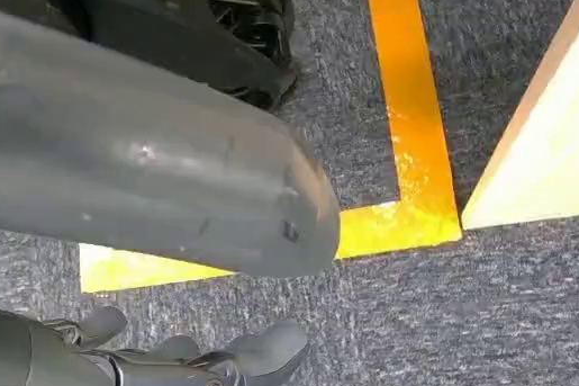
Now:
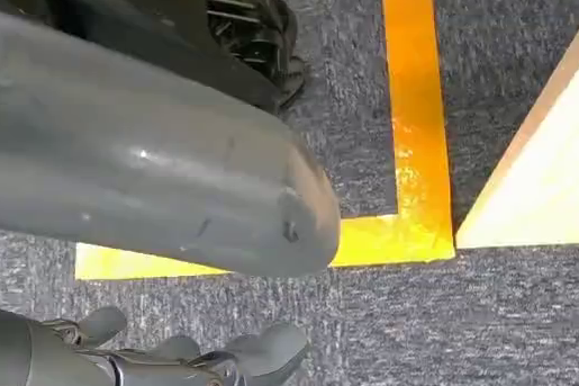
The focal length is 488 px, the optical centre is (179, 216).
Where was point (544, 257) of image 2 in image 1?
[551, 231]
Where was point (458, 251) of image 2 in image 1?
[464, 232]
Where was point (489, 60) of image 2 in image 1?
[477, 41]
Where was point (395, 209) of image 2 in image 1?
[397, 196]
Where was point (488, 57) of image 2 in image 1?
[476, 39]
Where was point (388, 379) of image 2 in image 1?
[406, 367]
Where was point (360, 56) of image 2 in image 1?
[349, 48]
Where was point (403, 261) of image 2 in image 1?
[410, 247]
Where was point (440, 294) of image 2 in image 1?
[450, 276]
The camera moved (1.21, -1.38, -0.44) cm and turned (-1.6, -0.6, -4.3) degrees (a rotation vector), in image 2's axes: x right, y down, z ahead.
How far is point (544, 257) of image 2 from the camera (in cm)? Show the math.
Same point in image 1: (551, 231)
Lens distortion: small
Corrected for the turn = (551, 231) rotated by (1.6, 0.6, 4.3) degrees = (557, 246)
Shift in x = 557 - 544 = 13 px
Pixels from centre = 557 - 179 = 378 px
Depth = (focal length * move right - pixels from centre * move ahead) / shift = (488 * 1.21 - 378 * (-0.44)) / 13 = (590.48 - (-166.32)) / 13 = 756.8 / 13 = 58.2 cm
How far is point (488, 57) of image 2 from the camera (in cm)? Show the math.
Same point in image 1: (476, 39)
Lens distortion: small
Corrected for the turn = (476, 39) rotated by (1.6, 0.6, 4.3) degrees = (499, 46)
Shift in x = 499 - 488 = 11 px
Pixels from centre = 499 - 179 = 320 px
Depth = (focal length * move right - pixels from centre * move ahead) / shift = (488 * 1.21 - 320 * (-0.44)) / 11 = (590.48 - (-140.8)) / 11 = 731.28 / 11 = 66.5 cm
